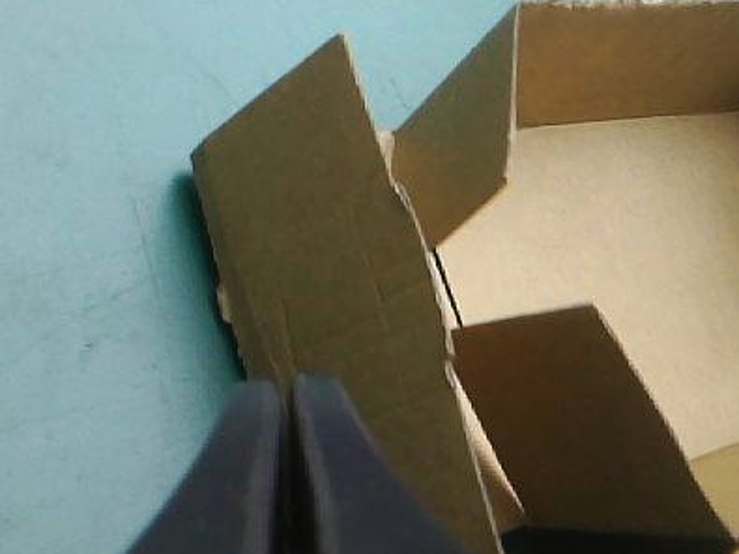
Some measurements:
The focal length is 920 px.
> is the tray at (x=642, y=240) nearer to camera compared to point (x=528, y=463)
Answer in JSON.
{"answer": false}
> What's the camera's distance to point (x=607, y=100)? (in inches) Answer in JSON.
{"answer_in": 19.4}
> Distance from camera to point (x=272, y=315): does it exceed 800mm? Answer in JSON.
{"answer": false}
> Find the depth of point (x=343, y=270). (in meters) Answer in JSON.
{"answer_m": 0.311}
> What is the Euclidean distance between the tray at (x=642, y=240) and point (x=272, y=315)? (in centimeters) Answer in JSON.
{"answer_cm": 25.1}
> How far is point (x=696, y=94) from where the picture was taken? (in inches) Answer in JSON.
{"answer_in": 20.9}
